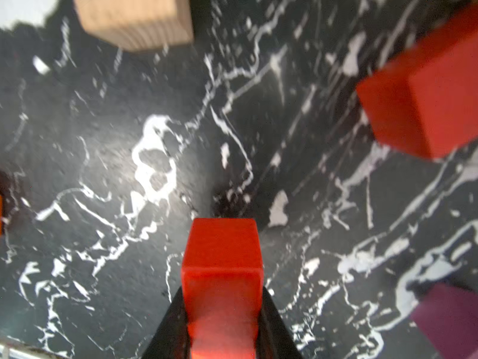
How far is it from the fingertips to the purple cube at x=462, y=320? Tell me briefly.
Close to 4.9 inches.
